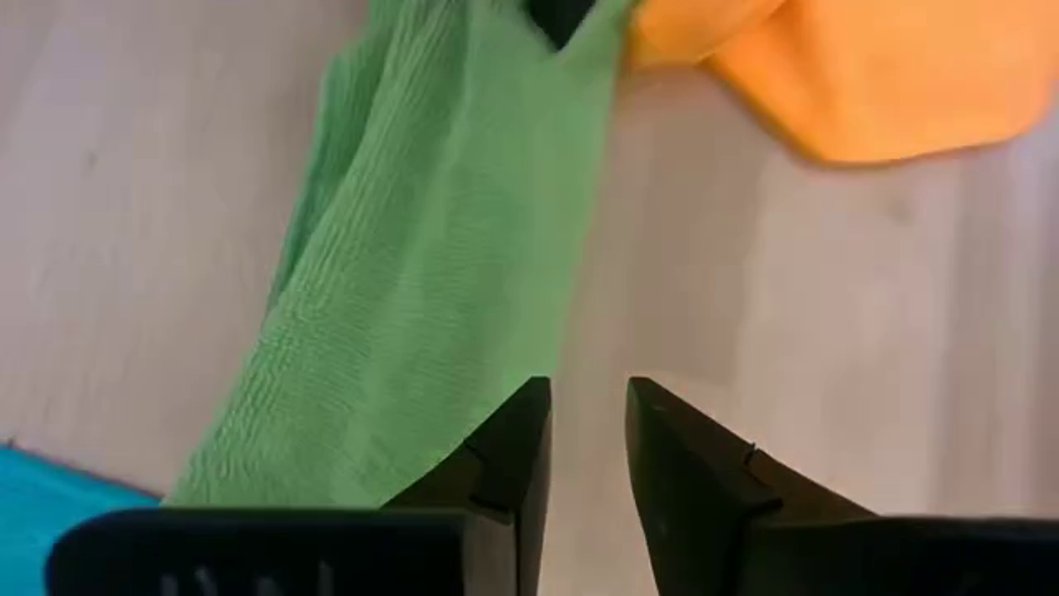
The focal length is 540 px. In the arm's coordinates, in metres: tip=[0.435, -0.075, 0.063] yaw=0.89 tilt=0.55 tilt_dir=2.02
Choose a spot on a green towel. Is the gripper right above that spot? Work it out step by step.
Green towel: pixel (414, 325)
Where the gripper would land: (513, 390)
Gap right in the picture: about -0.033 m
Gap up in the picture: about 0.020 m
Picture right, in the arm's axes = (cos(yaw), sin(yaw)) = (cos(0.89), sin(0.89)) = (0.629, 0.777)
Picture up, in the arm's axes = (-sin(yaw), cos(yaw)) = (-0.777, 0.629)
Move = gap right * picture right + gap up * picture up = -0.033 * (0.629, 0.777) + 0.020 * (-0.777, 0.629) = (-0.036, -0.013) m
Target = tip + move = (0.435, -0.075) + (-0.036, -0.013) = (0.399, -0.088) m
Distance to move = sqrt((-0.036)^2 + (-0.013)^2) = 0.038 m
Lined up (within 0.02 m)? 0.038 >= 0.02, so no
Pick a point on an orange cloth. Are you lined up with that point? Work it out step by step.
Orange cloth: pixel (891, 80)
Where the gripper would land: (513, 390)
Gap right in the picture: about 0.143 m
Gap up in the picture: about 0.117 m
Picture right, in the arm's axes = (cos(yaw), sin(yaw)) = (cos(0.89), sin(0.89)) = (0.629, 0.777)
Picture up, in the arm's axes = (-sin(yaw), cos(yaw)) = (-0.777, 0.629)
Move = gap right * picture right + gap up * picture up = 0.143 * (0.629, 0.777) + 0.117 * (-0.777, 0.629) = (-0.001, 0.185) m
Target = tip + move = (0.435, -0.075) + (-0.001, 0.185) = (0.434, 0.110) m
Distance to move = sqrt((-0.001)^2 + 0.185^2) = 0.185 m
Lined up (within 0.02 m)? 0.185 >= 0.02, so no
